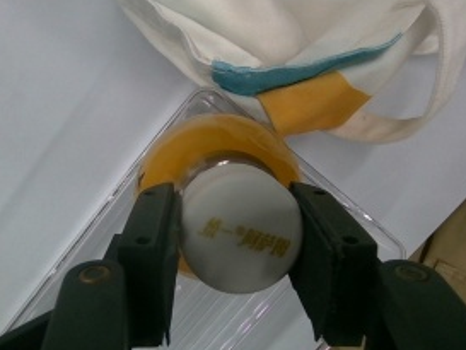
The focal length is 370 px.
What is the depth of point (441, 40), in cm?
16.5
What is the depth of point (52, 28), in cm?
24.9
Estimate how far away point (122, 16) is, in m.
0.25
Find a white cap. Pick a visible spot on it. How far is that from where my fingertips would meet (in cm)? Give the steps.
Where the fingertips would meet: pixel (228, 214), depth ~ 11.4 cm
White cap: pixel (239, 214), depth ~ 8.7 cm
Forward = object depth - fingertip depth = 8.7 - 11.4 = -2.7 cm
Right of the fingertips ~ 0.1 cm
Down from the fingertips ~ -0.2 cm
Straight-line distance = sqrt(forward**2 + right**2 + down**2) = sqrt((-2.7)**2 + 0.1**2 + (-0.2)**2) = 2.7 cm
